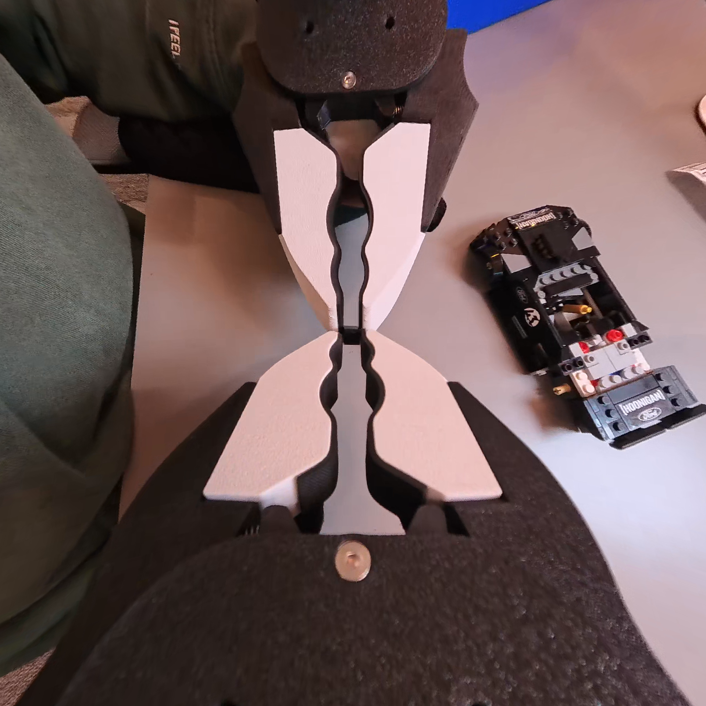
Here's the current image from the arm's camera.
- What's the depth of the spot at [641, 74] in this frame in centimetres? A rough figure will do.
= 28
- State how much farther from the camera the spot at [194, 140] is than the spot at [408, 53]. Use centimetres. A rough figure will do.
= 12
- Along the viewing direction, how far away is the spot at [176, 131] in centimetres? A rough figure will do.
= 23
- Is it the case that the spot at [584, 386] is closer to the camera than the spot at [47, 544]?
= no
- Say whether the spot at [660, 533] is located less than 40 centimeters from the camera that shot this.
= yes
